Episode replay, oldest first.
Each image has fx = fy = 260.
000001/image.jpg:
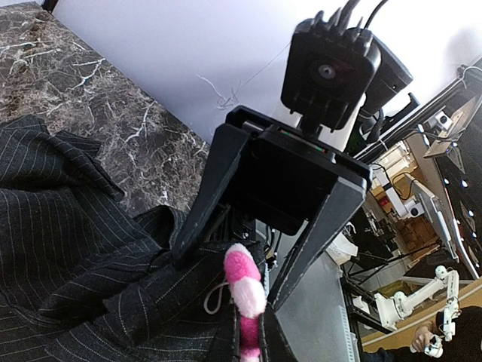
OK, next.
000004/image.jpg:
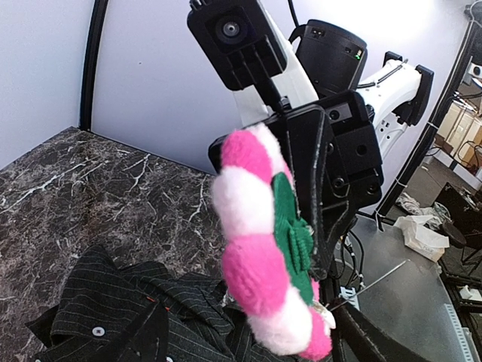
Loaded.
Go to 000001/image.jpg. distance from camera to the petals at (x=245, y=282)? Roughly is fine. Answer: 9 centimeters
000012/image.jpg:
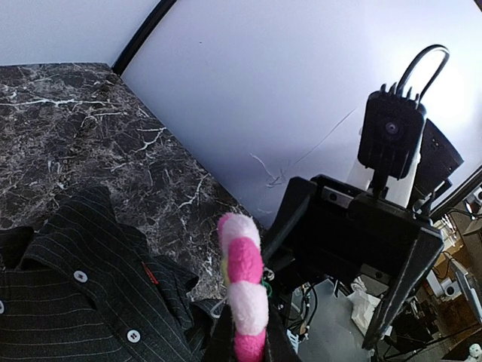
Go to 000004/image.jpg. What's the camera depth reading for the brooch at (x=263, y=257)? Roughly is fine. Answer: 5 centimeters
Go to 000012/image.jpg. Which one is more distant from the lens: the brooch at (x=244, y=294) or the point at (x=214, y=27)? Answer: The point at (x=214, y=27)
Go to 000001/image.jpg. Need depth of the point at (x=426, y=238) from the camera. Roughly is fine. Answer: 366 centimeters
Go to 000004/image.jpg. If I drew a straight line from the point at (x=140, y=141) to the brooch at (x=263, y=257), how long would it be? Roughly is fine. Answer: 77 centimeters
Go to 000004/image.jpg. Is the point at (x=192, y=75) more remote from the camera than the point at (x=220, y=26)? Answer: Yes
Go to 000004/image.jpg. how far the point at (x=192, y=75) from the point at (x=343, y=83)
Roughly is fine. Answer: 53 centimeters
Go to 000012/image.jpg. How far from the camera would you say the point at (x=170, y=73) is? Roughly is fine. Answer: 69 centimeters
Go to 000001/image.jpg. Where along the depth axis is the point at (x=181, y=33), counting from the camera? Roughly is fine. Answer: 55 centimeters
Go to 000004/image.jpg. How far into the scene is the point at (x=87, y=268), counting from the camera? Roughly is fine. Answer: 23 centimeters
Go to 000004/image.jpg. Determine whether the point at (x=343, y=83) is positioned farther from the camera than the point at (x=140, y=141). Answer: No
